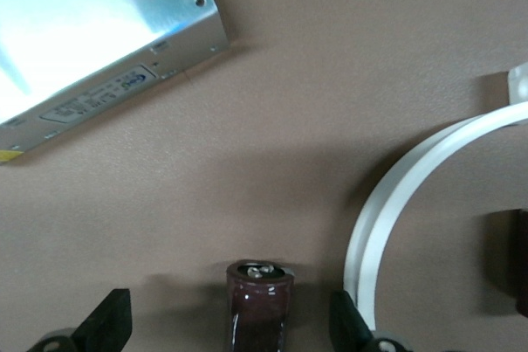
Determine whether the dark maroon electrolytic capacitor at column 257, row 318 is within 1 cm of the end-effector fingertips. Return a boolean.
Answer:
False
